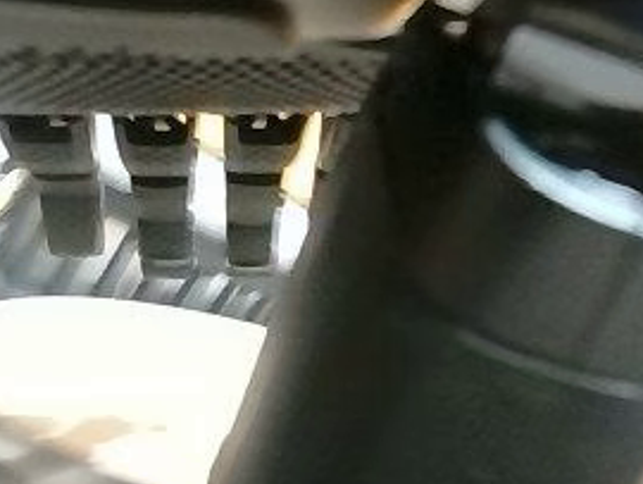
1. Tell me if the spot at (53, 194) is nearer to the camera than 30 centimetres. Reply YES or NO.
YES.
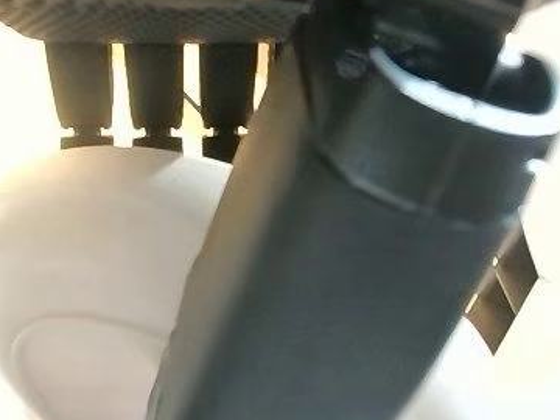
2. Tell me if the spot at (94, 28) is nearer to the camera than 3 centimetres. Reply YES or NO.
NO.
